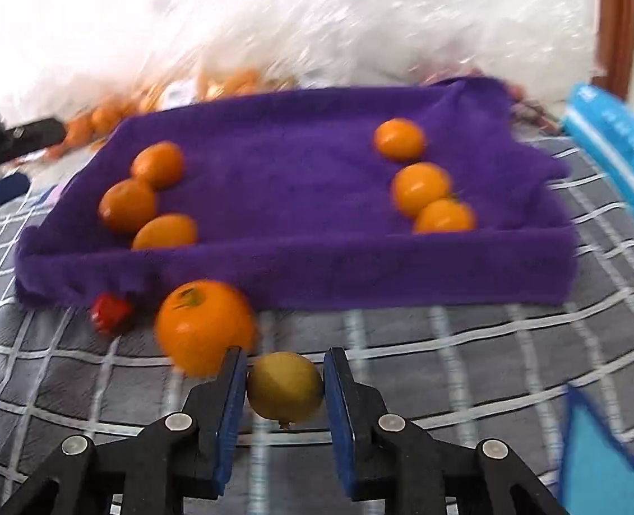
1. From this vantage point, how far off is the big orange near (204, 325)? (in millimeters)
The depth of the big orange near (204, 325) is 129 mm.
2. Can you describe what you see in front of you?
I see my gripper around a small yellowish-green round fruit on a grey checked cloth, with a larger orange and a small red item nearby and a purple cloth-covered tray holding six small orange fruits behind them.
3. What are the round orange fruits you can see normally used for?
Eating or making juice.
